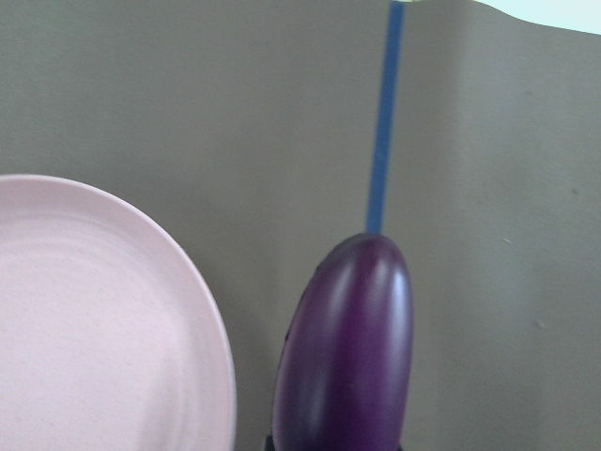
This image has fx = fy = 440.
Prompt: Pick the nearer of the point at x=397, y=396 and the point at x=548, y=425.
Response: That's the point at x=397, y=396.

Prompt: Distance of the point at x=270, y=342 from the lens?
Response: That's 9.7 inches.

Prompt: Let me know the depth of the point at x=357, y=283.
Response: Looks like 5.7 inches.

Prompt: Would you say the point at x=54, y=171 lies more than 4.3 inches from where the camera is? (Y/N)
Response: Y

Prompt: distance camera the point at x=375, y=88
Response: I'd estimate 11.2 inches.

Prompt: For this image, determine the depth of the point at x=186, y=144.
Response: Around 10.8 inches.

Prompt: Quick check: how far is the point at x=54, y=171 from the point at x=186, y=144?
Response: The distance is about 3.2 inches.

